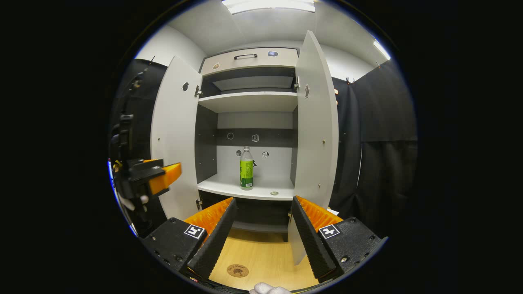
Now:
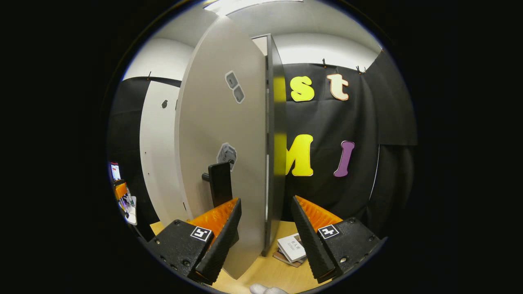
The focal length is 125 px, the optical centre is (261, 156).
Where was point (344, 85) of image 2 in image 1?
[335, 93]
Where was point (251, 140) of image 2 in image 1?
[309, 126]
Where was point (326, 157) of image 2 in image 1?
hidden
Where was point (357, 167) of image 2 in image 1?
[345, 160]
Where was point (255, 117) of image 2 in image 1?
[307, 112]
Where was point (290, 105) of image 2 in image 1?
hidden
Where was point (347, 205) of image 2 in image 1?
[339, 194]
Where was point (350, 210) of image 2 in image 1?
[343, 197]
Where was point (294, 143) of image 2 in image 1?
hidden
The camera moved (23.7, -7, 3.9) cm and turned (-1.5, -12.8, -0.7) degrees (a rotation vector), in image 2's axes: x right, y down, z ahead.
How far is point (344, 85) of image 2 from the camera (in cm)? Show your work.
Same point in image 1: (335, 93)
Lens distortion: too large to triangulate
Depth ~ 65.1 cm
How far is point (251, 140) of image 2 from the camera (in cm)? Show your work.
Same point in image 1: (309, 126)
Lens distortion: too large to triangulate
Depth ~ 25.9 cm
